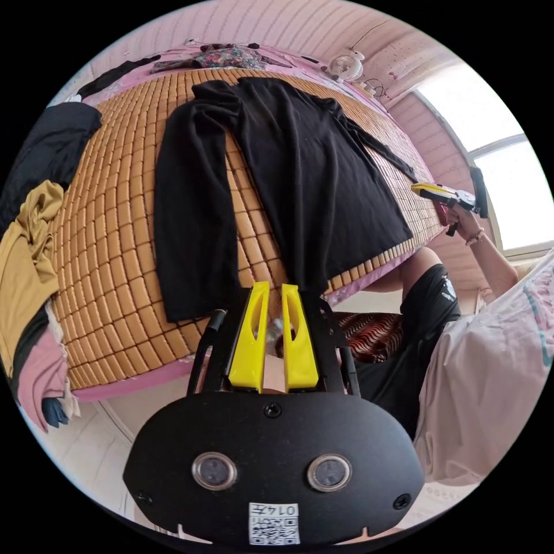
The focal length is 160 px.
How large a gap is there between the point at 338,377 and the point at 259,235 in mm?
203

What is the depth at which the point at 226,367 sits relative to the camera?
0.064m

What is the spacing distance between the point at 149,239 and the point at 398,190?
0.661 m

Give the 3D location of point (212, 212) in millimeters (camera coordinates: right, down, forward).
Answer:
(-91, -96, 198)

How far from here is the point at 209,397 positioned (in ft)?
0.156

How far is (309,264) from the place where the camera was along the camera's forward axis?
24.6 centimetres

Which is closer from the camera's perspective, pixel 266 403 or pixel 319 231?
pixel 266 403

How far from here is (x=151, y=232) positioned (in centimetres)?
17.3

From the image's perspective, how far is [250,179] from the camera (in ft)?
0.739

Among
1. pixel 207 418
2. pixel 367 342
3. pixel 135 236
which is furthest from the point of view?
pixel 367 342

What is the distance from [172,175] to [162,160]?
0.044 metres

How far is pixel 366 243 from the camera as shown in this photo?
296 millimetres

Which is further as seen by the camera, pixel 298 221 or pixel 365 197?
pixel 365 197

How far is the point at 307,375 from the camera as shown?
0.206 feet

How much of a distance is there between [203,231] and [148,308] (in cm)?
12.5

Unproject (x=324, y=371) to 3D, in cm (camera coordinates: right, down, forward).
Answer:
(2.0, 3.9, 6.4)

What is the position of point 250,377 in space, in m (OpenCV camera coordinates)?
(-0.012, 0.040, 0.062)

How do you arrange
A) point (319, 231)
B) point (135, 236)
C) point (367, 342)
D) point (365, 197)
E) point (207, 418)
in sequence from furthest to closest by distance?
point (367, 342), point (365, 197), point (319, 231), point (135, 236), point (207, 418)

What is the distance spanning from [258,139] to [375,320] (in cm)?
59.6

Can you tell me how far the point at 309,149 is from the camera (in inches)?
10.64

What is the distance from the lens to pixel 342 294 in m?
0.298

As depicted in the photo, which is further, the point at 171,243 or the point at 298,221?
the point at 298,221

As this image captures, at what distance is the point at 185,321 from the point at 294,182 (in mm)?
271
